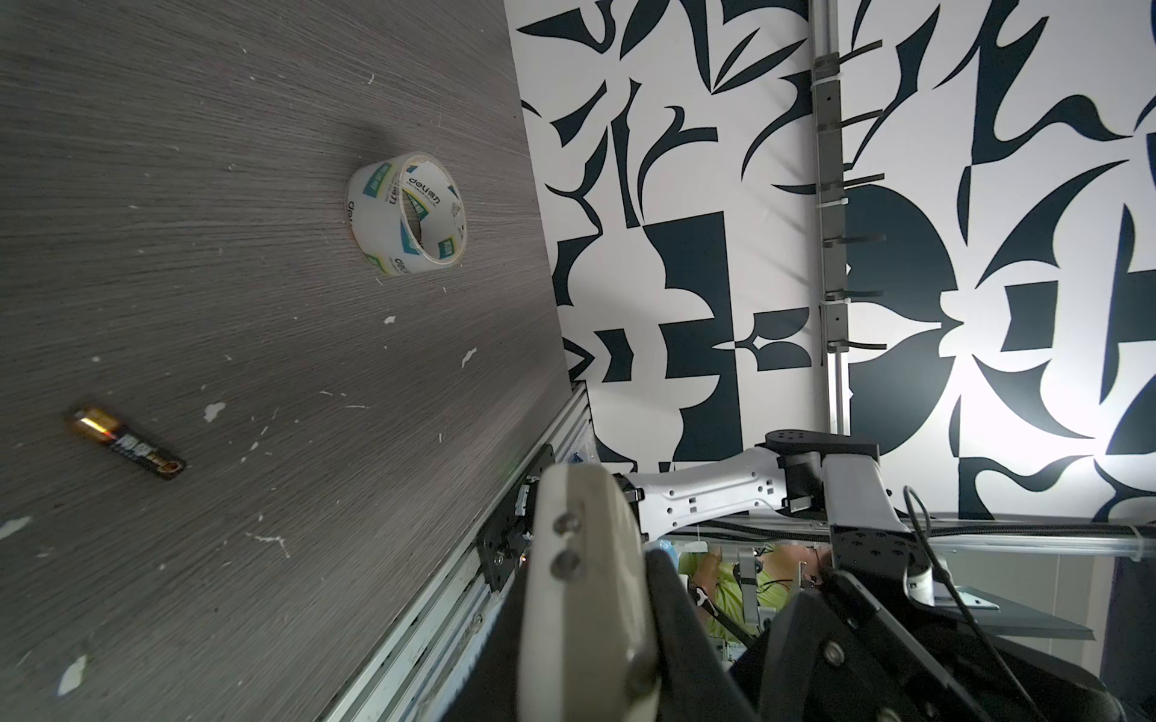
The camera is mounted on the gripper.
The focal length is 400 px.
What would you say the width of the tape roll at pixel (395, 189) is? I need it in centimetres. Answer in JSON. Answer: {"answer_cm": 9.6}
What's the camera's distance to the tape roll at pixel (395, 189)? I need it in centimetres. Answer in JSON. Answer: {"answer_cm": 29.3}
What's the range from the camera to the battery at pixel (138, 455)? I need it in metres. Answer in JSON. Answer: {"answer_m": 0.180}
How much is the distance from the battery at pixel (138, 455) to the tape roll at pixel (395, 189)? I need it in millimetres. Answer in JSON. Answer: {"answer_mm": 199}
